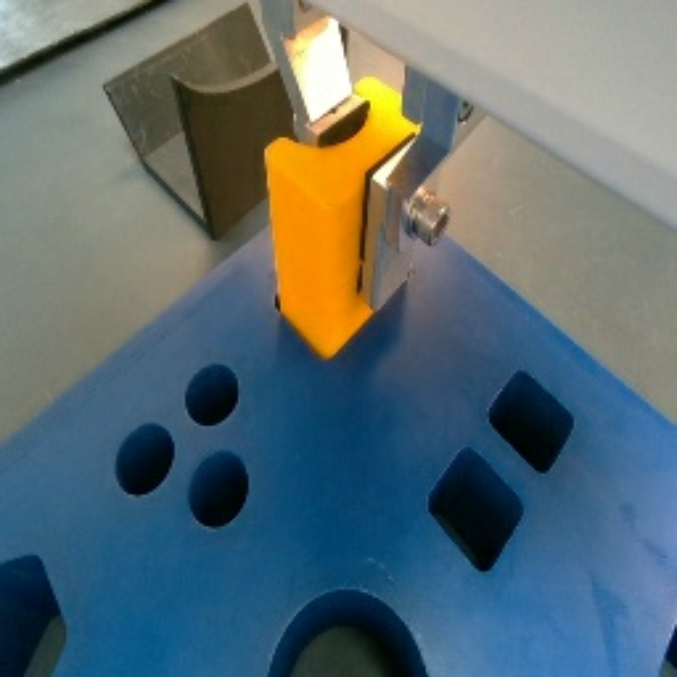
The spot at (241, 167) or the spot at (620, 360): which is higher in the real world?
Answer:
The spot at (241, 167).
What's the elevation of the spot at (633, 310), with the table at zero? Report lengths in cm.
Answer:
0.0 centimetres.
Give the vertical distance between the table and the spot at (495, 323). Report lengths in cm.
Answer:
4.7 centimetres.
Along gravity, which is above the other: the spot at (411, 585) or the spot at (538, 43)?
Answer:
The spot at (538, 43).
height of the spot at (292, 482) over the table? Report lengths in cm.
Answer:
4.7 centimetres.
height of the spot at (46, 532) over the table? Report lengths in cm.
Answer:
4.7 centimetres.
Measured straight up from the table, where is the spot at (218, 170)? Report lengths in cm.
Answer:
3.2 centimetres.
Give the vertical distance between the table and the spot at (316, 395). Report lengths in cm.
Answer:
4.7 centimetres.
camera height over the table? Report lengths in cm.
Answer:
17.5 centimetres.
